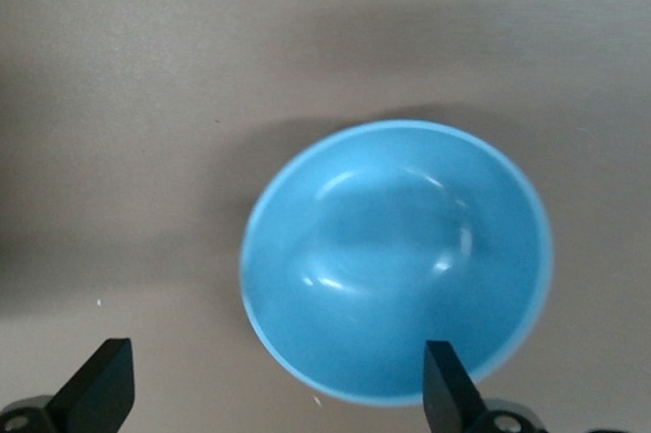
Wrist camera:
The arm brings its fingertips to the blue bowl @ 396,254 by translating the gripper 5.4 cm to the right, 1.8 cm up and 8.8 cm forward.
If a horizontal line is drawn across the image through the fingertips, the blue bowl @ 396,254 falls above it.
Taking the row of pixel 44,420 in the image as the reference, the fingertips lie above it.
